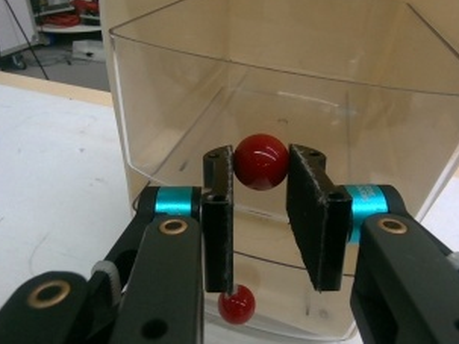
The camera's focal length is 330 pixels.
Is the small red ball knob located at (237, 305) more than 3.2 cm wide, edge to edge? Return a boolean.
false
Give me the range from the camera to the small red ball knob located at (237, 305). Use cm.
approx. 14.6 cm
